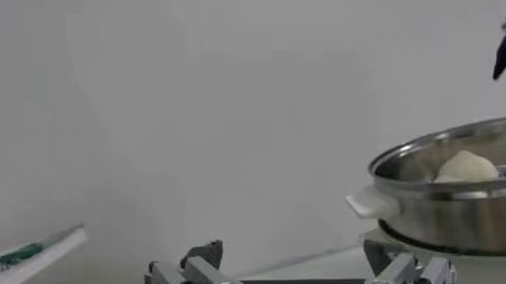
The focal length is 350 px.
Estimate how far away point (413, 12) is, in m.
0.688
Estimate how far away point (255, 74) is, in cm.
67.9
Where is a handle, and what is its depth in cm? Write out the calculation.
Location: (374, 206)
Edge pixels: (356, 213), (389, 197)
Span in the image = sqrt((389 - 356)^2 + (213 - 197)^2) = 37 px
True span ≈ 4.1 cm
Distance from the camera = focal length * true span / span in the image = 350 * 4.1 / 37 = 38.8 cm
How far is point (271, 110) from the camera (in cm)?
69.4
